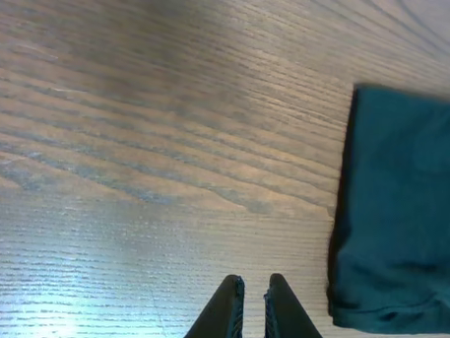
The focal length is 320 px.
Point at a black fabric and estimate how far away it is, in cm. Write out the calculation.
Pixel: (415, 138)
Endpoints: (411, 333), (427, 99)
Apparent span = √((427 − 411)² + (333 − 99)²) = 235 px
Physical span ≈ 24.8 cm
Distance = focal length × physical span ÷ apparent span = 320 × 24.8 ÷ 235 = 33.8 cm
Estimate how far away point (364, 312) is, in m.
0.31
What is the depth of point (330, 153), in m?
0.30
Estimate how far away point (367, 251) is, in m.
0.31
